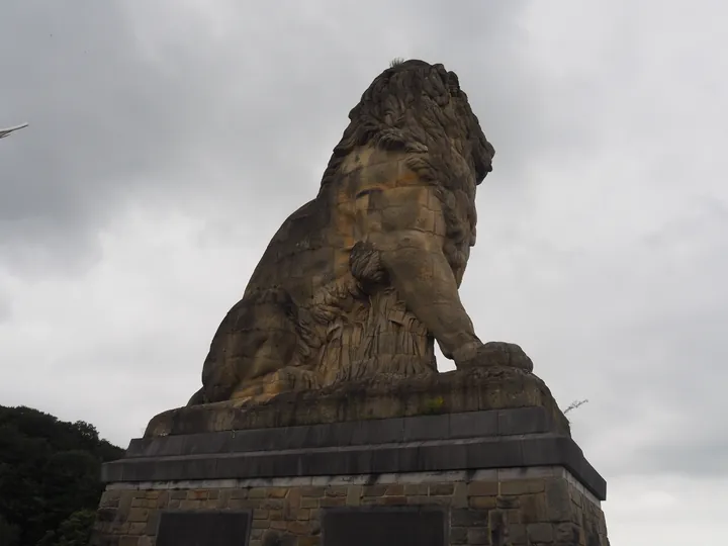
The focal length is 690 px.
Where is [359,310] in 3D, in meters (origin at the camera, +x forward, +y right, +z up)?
(6.71, -0.04, -0.37)

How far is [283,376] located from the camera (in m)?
6.60

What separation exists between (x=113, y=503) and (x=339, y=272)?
323 centimetres

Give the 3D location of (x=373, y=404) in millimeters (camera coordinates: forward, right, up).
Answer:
(5781, 80, -1104)

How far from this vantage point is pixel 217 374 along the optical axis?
272 inches

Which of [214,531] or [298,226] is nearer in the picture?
[214,531]

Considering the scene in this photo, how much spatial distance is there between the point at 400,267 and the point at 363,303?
0.66 m

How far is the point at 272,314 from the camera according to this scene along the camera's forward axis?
6906 mm

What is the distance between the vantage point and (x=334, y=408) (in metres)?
5.98

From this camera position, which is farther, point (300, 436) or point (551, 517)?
point (300, 436)

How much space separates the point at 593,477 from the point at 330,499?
2.13 m

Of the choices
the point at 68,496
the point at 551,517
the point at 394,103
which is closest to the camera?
the point at 551,517

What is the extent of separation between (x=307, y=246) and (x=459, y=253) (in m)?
1.59

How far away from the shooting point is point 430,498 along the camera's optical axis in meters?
5.12

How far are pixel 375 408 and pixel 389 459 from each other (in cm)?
51

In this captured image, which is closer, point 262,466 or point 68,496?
point 262,466

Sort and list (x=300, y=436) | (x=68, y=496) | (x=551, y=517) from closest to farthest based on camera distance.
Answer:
(x=551, y=517) < (x=300, y=436) < (x=68, y=496)

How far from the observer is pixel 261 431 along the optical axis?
6297mm

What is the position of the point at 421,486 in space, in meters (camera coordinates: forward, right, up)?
(5.20, 0.43, -1.61)

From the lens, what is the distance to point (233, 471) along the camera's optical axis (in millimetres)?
6207

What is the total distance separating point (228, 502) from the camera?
6160mm

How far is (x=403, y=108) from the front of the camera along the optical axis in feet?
23.4

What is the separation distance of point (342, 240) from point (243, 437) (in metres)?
2.16
